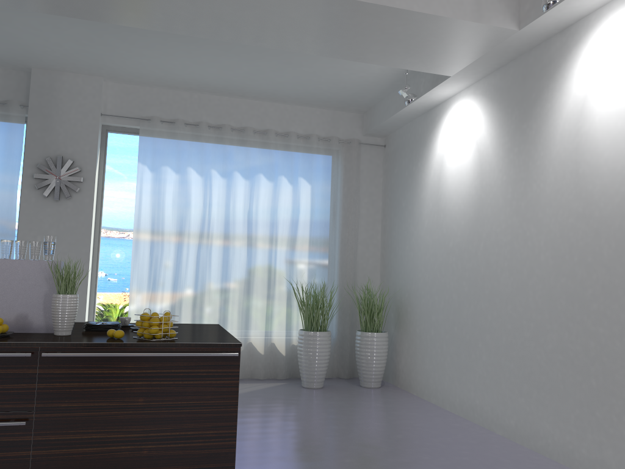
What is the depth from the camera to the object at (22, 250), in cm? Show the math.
Edge pixels: (22, 240), (22, 259)
Actual size across the view ~ 12.2 cm
Size in the image = 259 - 240 = 19 px
Focal length ~ 540 px
Distance from the camera = focal length * actual size / size in the image = 540 * 12.2 / 19 = 346.7 cm
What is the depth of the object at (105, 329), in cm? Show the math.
Edge pixels: (83, 328), (120, 328)
Actual size across the view ~ 25.2 cm
Size in the image = 120 - 83 = 37 px
Distance from the camera = focal length * actual size / size in the image = 540 * 25.2 / 37 = 367.8 cm
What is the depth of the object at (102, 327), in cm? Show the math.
Edge pixels: (84, 328), (121, 326)
Actual size across the view ~ 25.1 cm
Size in the image = sqrt((121 - 84)**2 + (328 - 326)**2) = 37 px
Distance from the camera = focal length * actual size / size in the image = 540 * 25.1 / 37 = 366.3 cm
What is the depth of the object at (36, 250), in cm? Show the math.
Edge pixels: (36, 241), (35, 260)
Actual size across the view ~ 12.0 cm
Size in the image = sqrt((36 - 35)**2 + (260 - 241)**2) = 19 px
Distance from the camera = focal length * actual size / size in the image = 540 * 12.0 / 19 = 341.1 cm
